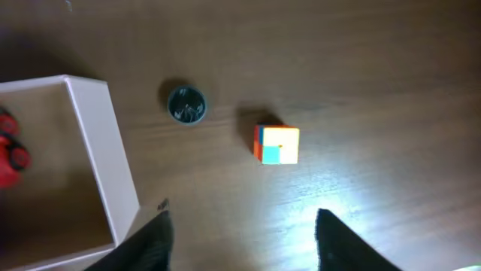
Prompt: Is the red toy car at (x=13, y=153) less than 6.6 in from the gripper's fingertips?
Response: No.

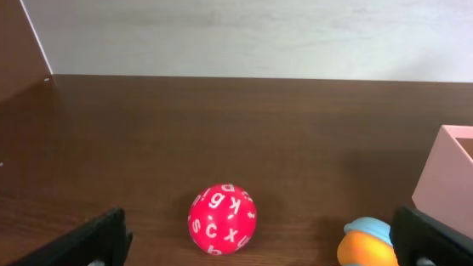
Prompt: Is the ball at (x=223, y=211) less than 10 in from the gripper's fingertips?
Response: Yes.

